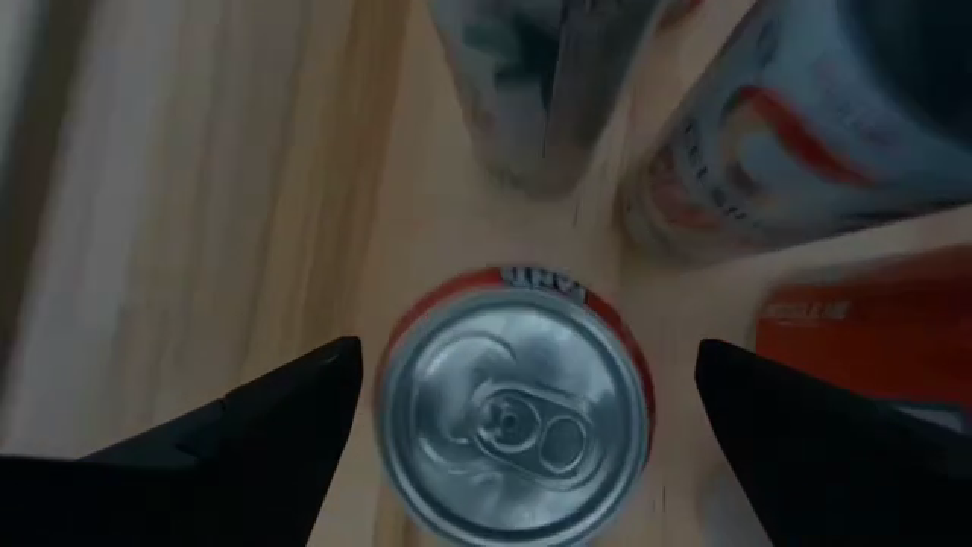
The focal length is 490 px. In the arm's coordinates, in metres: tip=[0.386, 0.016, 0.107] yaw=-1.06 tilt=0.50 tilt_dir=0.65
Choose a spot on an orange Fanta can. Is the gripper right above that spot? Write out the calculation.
Orange Fanta can: at (517, 418)
Spot straight below the gripper: (535, 364)
Error right in the image ≈ -0.004 m
Error up in the image ≈ -0.011 m
Image right, in the arm's axes = (cos(yaw), sin(yaw)) = (cos(-1.06), sin(-1.06)) = (0.489, -0.872)
Image up, in the arm's axes = (-sin(yaw), cos(yaw)) = (0.872, 0.489)
Move = error right × image right + error up × image up = -0.004 × (0.489, -0.872) + (-0.011) × (0.872, 0.489) = (-0.012, -0.002) m
Goal = tip + move = (0.386, 0.016) + (-0.012, -0.002) = (0.374, 0.014) m
Distance to move = √((-0.012)² + (-0.002)²) = 0.012 m
Lined up (within 0.02 m)? 0.012 < 0.02, so yes
